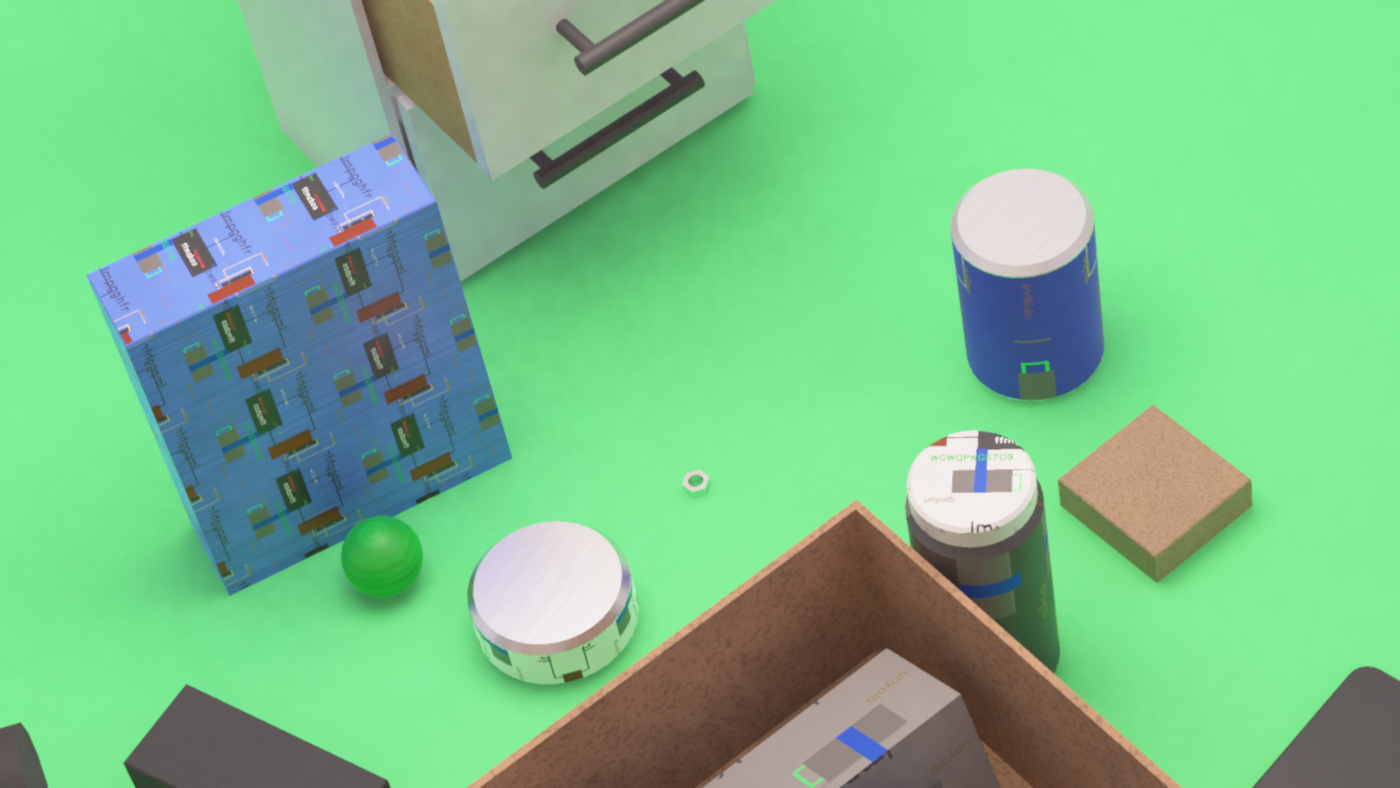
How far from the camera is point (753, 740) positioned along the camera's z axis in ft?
5.770

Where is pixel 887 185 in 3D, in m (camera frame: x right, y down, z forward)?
(0.106, -0.118, 1.987)

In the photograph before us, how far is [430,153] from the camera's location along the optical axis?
1.898 metres

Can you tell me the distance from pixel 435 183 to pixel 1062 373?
1.165 feet

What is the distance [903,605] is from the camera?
1.720 metres

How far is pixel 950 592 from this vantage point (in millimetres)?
1657

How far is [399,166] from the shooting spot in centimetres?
175.7

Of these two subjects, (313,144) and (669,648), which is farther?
(313,144)

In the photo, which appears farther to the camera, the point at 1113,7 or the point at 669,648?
the point at 1113,7

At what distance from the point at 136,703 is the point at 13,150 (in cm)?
42.4

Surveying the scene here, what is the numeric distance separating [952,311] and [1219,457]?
190 mm

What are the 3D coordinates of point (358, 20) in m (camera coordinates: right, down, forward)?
(-0.177, -0.193, 1.822)

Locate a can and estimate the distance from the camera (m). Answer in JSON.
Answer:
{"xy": [553, 602], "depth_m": 1.793}

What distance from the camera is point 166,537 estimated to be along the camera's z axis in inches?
74.81

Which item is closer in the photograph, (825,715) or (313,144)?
(825,715)

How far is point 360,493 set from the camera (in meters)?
1.861

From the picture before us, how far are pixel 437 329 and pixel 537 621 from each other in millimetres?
158

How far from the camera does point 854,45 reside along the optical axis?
6.756 feet
